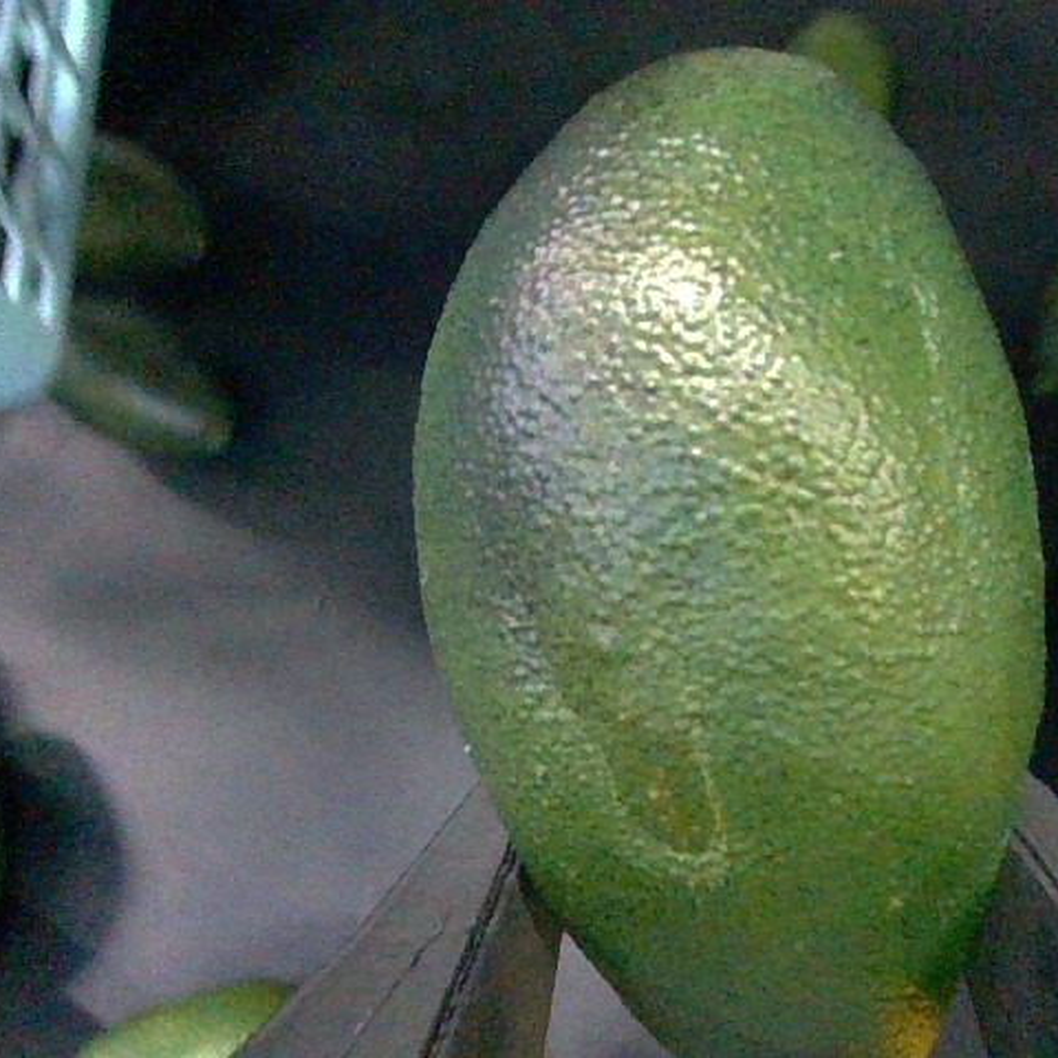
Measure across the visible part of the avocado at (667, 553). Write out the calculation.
Real size ≈ 5.0 cm
Endpoints: (419, 553), (1041, 553)
Apparent size = 1041 − 419 = 622 px
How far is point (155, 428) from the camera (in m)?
0.363
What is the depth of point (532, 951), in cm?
7.6
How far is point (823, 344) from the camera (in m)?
0.060
